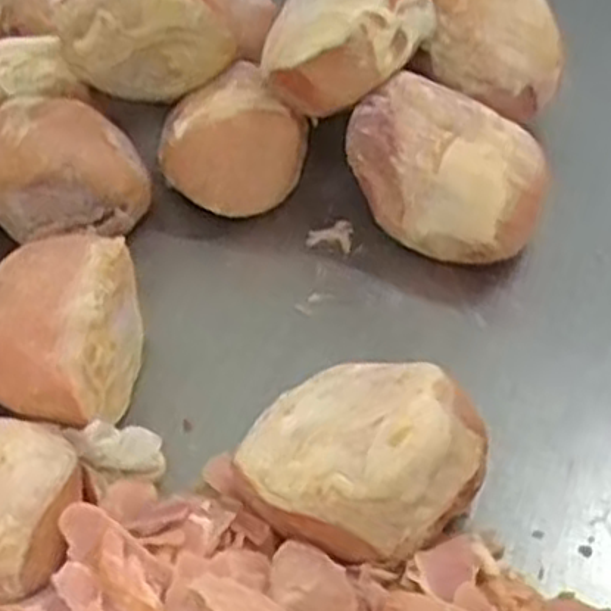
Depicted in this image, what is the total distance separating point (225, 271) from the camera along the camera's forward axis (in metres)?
0.781

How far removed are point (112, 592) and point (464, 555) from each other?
204 mm

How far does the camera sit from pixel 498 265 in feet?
2.384

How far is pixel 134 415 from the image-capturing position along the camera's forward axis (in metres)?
0.711

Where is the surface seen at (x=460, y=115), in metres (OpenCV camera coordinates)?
(0.113, -0.138, 0.719)

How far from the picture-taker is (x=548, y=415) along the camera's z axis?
65.0 centimetres

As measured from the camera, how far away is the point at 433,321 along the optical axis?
0.727 meters

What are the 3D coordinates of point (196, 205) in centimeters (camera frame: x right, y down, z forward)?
(-8.9, -8.2, 81.5)

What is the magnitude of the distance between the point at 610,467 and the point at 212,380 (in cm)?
28.9

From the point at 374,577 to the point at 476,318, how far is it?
9.16 inches

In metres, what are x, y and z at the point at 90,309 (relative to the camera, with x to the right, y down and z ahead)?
(-0.140, 0.003, 0.643)

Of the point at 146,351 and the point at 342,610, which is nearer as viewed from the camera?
the point at 342,610

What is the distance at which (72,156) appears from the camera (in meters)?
0.768

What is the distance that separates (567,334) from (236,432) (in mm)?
249

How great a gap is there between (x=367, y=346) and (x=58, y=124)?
0.298 meters

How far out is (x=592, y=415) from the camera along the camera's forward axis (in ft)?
2.132

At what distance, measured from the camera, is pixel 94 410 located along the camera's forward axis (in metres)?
0.639

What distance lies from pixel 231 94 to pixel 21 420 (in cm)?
32.8

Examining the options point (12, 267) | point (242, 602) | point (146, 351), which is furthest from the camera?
point (146, 351)

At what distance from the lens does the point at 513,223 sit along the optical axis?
0.708 metres

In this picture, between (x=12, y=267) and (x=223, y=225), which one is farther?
(x=223, y=225)

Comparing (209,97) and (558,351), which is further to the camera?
(209,97)

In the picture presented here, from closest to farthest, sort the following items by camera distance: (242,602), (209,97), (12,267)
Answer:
1. (242,602)
2. (12,267)
3. (209,97)
